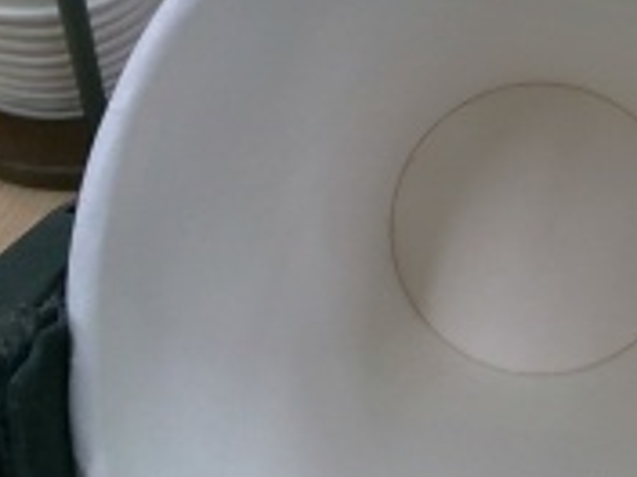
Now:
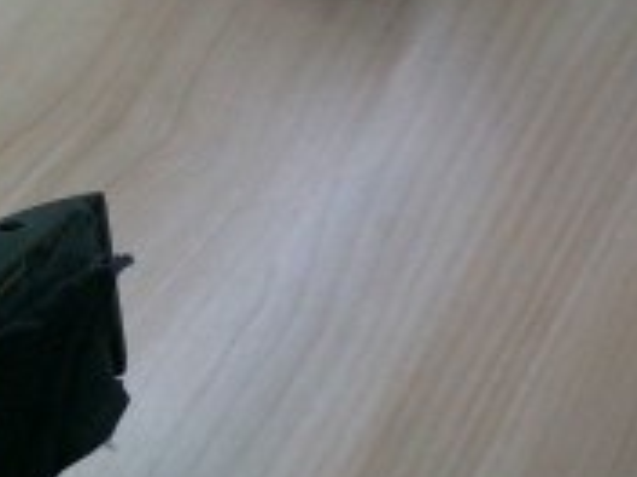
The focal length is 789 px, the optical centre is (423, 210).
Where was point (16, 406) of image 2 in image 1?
on the gripper
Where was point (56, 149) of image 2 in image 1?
out of view
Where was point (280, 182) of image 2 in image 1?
hidden
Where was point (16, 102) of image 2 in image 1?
out of view
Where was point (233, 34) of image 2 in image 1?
out of view
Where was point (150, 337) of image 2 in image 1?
out of view
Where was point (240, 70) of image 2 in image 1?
out of view
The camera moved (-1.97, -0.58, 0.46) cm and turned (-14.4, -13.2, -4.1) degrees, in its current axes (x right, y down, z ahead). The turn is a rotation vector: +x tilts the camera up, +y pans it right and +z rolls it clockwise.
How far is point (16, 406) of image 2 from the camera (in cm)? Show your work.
Match in image 1: it moves with the camera, so can't triangulate
Estimated depth ≈ 7.3 cm
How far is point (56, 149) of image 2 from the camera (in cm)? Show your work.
Match in image 1: out of view, so can't triangulate
Estimated depth ≈ 23.1 cm
